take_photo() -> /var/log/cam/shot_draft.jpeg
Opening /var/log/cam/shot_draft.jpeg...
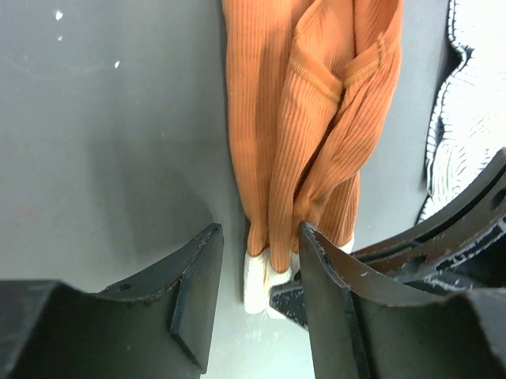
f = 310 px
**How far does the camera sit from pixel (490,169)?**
11.1 centimeters

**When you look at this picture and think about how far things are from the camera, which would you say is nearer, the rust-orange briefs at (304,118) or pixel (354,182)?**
the rust-orange briefs at (304,118)

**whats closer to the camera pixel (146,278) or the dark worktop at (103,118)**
pixel (146,278)

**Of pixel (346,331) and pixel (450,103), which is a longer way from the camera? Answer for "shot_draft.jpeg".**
pixel (450,103)

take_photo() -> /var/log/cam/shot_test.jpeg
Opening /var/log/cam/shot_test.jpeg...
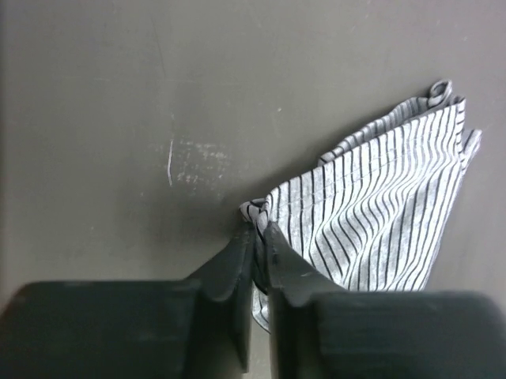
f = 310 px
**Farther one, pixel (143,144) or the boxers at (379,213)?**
the boxers at (379,213)

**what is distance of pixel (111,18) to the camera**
10.6 centimeters

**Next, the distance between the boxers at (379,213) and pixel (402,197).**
2.2 centimeters

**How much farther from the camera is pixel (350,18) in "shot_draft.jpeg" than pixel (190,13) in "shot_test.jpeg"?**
2.3 centimeters

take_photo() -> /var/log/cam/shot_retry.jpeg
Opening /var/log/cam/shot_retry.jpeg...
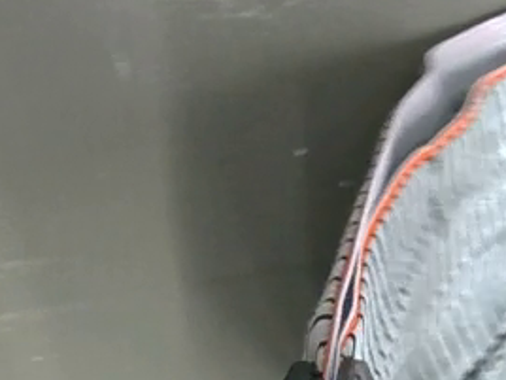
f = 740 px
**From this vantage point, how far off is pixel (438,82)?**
25.2 centimeters

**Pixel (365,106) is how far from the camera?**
24.6 centimeters

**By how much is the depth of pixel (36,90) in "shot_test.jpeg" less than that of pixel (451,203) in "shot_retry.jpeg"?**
16.6 centimeters

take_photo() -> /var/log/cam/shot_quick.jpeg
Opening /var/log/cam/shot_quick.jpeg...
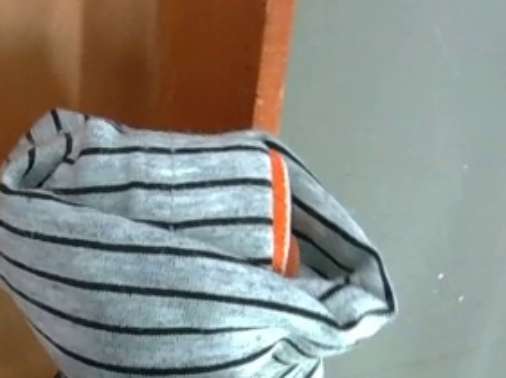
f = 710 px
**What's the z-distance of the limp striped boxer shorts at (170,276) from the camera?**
10.4 centimeters

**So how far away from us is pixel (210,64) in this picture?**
16.5 centimeters

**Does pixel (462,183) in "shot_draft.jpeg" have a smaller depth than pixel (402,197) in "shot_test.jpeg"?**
no

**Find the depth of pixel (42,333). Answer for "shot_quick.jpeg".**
10.8 centimeters

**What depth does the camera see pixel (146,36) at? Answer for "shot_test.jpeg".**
11.3 centimeters

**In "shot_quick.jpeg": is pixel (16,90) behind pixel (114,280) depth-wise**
yes

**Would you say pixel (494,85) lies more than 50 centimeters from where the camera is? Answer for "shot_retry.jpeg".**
no

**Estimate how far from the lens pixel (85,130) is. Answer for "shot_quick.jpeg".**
11.2 centimeters

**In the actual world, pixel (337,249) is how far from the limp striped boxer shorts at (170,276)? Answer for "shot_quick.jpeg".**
3.3 centimeters

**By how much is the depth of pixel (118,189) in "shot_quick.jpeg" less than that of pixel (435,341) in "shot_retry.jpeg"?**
17.5 centimeters

